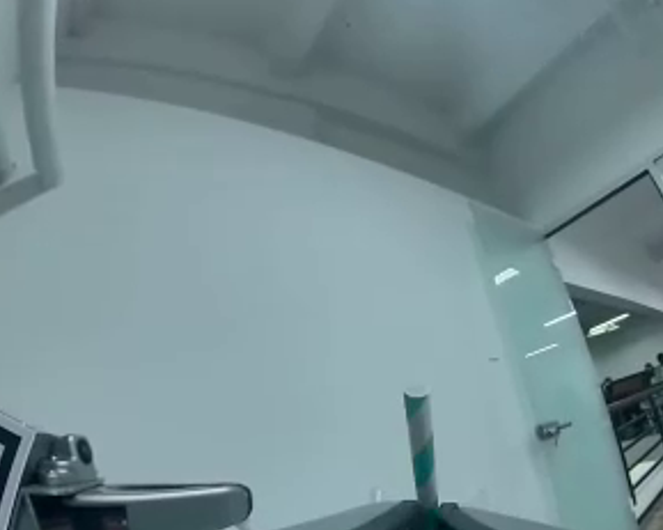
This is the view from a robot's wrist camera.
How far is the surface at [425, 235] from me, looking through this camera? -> 1.71 metres
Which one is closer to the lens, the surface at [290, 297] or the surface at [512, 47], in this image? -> the surface at [290, 297]
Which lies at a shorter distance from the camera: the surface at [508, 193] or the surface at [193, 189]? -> the surface at [193, 189]
